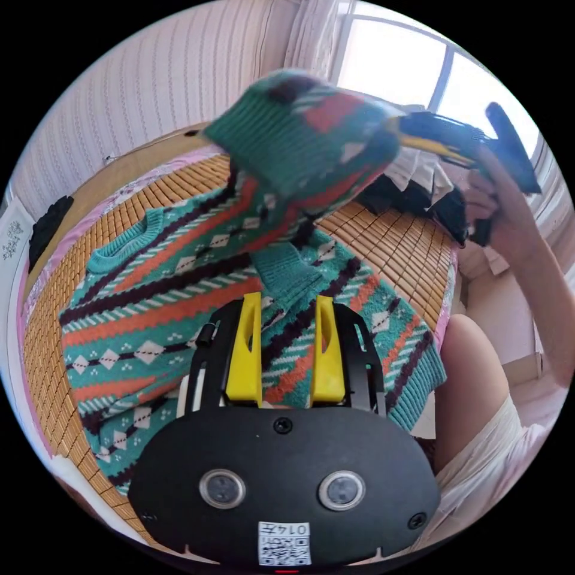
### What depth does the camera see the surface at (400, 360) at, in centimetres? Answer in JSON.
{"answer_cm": 21.0}

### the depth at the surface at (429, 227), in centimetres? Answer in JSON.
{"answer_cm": 42.9}

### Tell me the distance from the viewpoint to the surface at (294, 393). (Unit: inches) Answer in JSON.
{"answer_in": 7.1}

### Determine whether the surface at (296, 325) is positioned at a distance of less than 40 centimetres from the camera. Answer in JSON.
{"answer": true}

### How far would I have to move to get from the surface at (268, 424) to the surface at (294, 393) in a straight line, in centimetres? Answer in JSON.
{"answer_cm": 15.5}

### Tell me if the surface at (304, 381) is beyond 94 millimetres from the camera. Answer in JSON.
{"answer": true}

